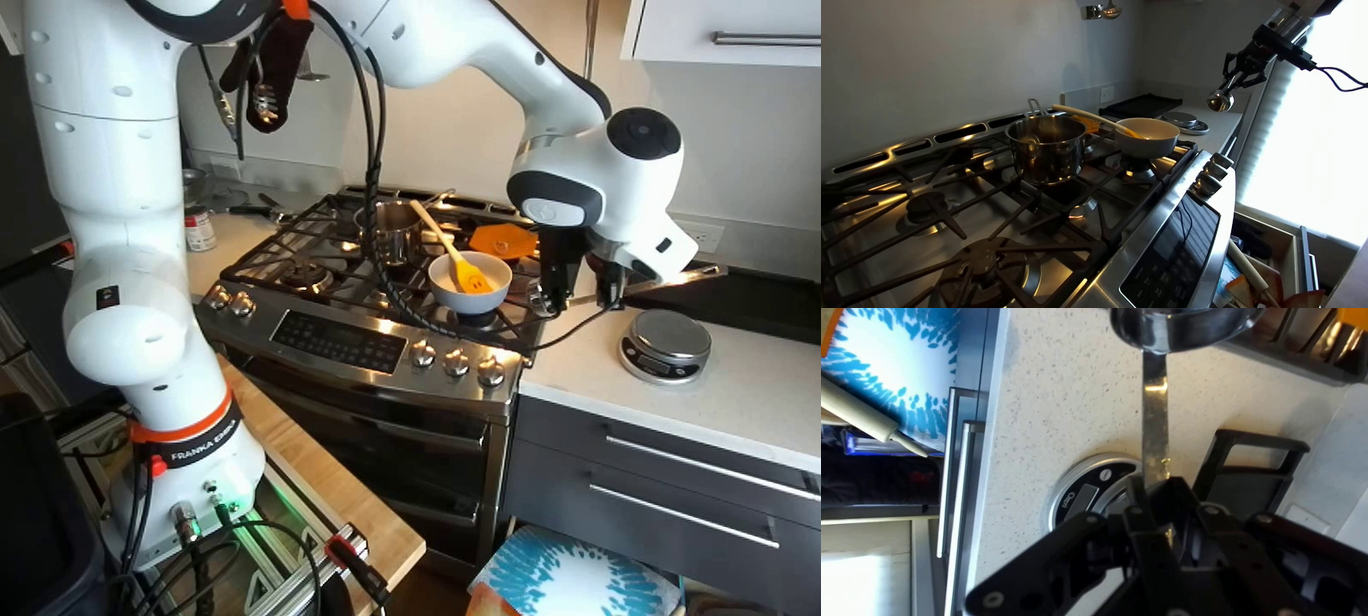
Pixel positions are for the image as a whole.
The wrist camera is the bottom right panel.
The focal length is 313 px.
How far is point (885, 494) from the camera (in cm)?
87.4
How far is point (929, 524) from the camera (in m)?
1.00
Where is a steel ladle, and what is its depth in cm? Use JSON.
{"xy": [1155, 414], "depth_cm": 16.6}
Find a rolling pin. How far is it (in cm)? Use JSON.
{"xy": [859, 408], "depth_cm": 76.4}
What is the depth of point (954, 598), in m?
0.45
